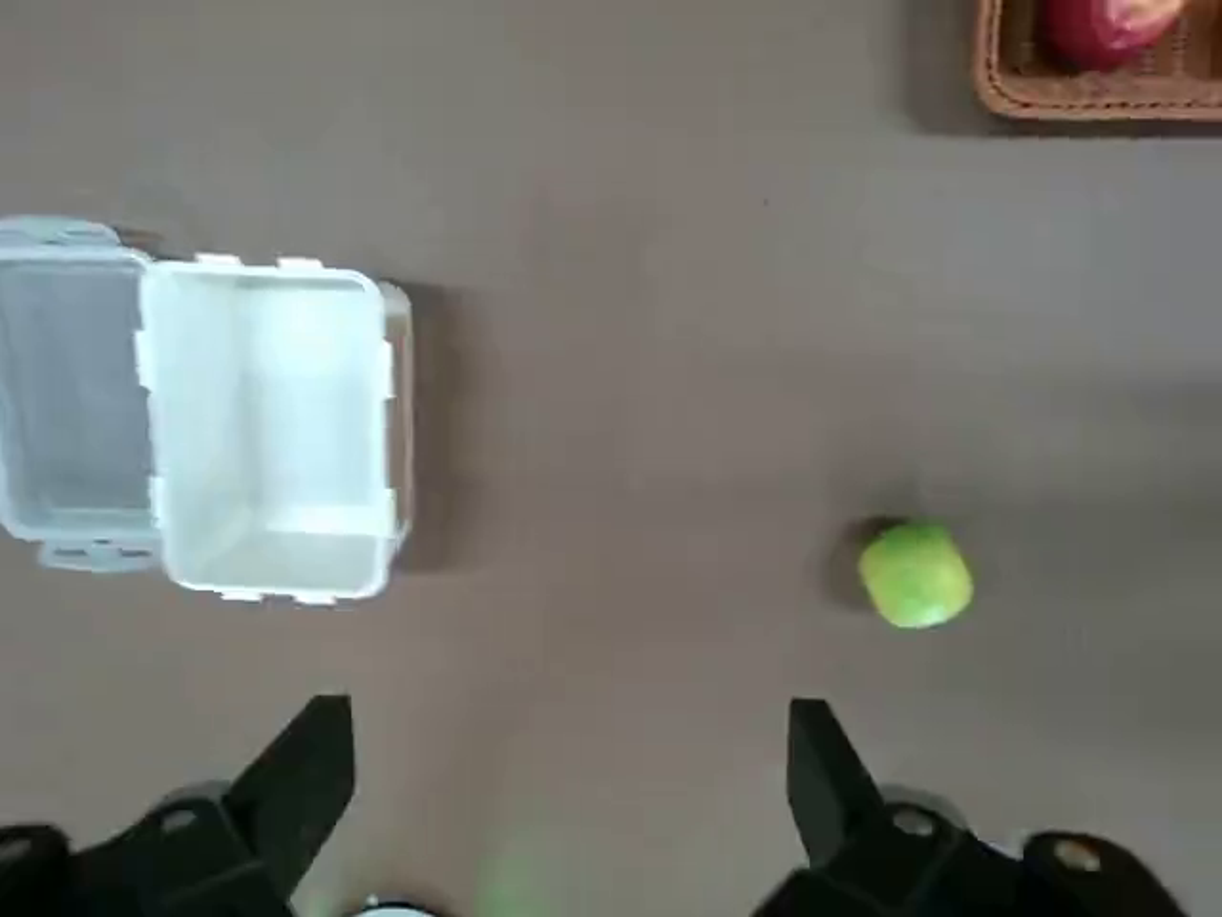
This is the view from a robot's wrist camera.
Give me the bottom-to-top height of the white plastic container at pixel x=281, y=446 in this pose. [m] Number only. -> 0.103
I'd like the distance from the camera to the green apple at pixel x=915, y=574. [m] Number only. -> 0.550
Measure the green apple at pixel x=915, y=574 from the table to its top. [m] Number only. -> 0.073
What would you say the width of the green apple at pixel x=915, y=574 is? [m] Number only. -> 0.073
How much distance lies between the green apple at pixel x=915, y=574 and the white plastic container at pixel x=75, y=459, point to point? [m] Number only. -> 0.661
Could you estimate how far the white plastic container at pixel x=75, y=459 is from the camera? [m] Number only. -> 0.585
